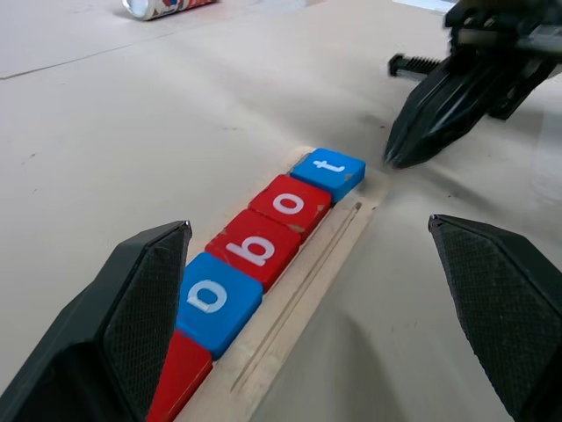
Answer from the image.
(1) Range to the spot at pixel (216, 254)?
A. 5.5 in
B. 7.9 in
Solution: A.
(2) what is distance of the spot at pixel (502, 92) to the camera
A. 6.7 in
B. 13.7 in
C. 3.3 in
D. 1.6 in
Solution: A.
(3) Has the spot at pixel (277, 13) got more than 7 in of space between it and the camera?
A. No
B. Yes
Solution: B.
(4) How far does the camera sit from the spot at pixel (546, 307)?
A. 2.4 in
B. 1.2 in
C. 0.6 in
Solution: A.
